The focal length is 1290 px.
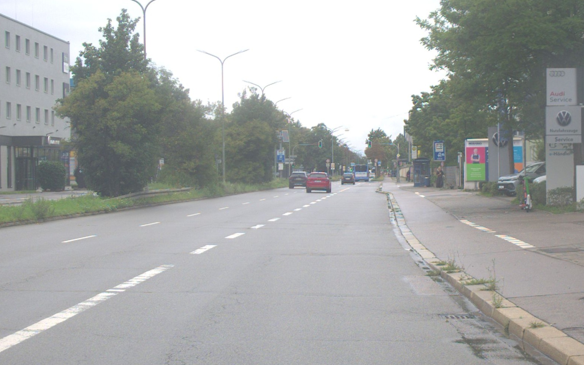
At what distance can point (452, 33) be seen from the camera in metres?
51.8

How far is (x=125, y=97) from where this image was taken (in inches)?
2107

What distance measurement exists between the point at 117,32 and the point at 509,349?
44.9 meters

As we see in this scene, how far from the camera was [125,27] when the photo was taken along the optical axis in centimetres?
5602

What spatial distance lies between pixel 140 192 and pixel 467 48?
18986mm

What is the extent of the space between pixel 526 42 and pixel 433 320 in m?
29.0

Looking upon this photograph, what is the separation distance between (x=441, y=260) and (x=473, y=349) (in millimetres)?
13119

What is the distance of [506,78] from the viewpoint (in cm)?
4546

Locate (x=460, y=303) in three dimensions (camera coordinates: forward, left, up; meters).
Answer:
(16.94, -2.22, -1.59)

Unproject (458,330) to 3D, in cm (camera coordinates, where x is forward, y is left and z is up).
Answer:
(1462, -189, -167)

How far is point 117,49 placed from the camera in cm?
5603

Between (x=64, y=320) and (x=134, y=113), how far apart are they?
37.8 metres

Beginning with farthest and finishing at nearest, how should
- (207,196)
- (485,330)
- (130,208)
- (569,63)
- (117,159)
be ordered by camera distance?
1. (207,196)
2. (117,159)
3. (130,208)
4. (569,63)
5. (485,330)

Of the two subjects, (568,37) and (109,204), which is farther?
(109,204)

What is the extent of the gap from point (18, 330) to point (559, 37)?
30.2m

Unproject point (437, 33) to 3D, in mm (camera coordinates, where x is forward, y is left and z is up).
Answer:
(49882, -5623, 5707)

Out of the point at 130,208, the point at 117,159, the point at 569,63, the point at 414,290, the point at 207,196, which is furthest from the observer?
the point at 207,196

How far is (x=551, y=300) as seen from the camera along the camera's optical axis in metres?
15.9

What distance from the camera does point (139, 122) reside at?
5222 cm

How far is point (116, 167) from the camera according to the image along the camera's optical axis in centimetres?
5432

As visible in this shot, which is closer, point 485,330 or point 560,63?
point 485,330

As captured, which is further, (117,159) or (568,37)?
(117,159)

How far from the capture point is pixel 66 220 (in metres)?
40.3
